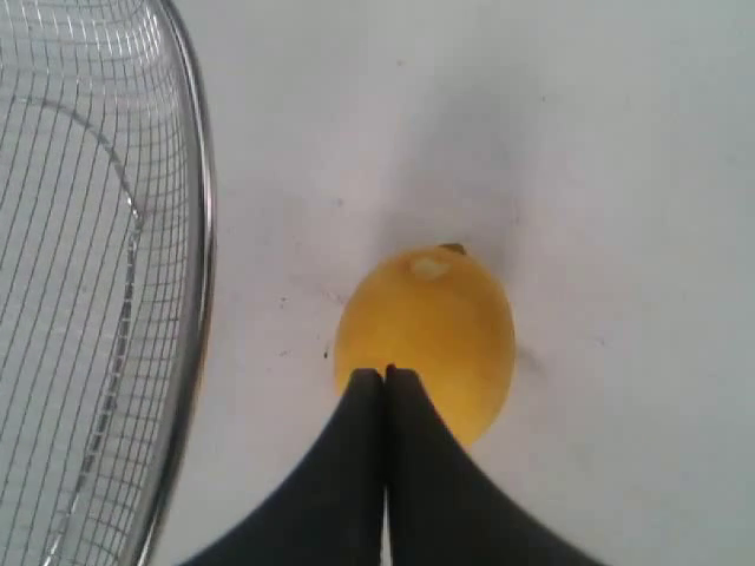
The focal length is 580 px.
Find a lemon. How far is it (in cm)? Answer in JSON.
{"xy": [429, 324], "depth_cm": 16.0}
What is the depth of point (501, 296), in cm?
17.7
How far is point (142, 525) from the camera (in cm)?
13.6
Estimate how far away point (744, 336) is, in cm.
21.5
